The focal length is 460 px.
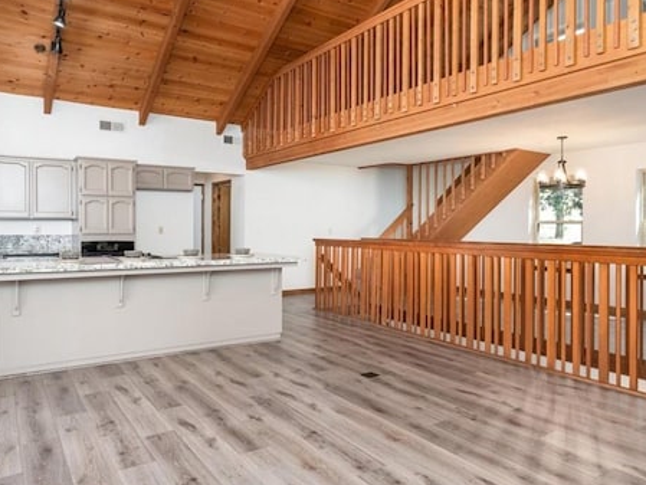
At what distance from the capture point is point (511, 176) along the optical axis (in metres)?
7.13

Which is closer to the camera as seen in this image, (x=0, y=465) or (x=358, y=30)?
(x=0, y=465)

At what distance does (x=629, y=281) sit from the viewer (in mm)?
3891

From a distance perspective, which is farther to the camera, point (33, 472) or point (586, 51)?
point (586, 51)

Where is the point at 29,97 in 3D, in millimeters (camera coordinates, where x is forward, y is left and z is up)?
(6276, 4185, 2073)

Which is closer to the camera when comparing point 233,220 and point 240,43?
point 240,43

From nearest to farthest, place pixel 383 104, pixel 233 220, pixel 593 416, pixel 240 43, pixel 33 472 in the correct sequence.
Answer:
pixel 33 472, pixel 593 416, pixel 383 104, pixel 240 43, pixel 233 220

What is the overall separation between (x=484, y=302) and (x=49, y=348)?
4.15 meters

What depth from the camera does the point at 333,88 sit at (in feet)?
19.8

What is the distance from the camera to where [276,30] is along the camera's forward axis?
6.05 metres

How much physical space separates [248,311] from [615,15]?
4.06m

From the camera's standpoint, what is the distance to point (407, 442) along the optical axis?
283cm

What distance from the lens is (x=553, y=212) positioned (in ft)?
26.3

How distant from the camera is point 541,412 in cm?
338

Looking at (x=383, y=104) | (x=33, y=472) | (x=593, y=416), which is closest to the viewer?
(x=33, y=472)

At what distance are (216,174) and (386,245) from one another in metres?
3.84

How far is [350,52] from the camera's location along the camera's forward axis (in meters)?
5.84

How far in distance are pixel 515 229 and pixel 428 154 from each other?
2.42 meters

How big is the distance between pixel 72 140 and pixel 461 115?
5.47 metres

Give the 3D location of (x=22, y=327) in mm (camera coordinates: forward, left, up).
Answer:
(3753, 2533, -712)

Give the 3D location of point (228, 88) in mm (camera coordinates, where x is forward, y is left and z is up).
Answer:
(7192, 1515, 2445)

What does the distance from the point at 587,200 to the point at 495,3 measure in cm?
454

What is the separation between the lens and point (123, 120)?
23.0ft
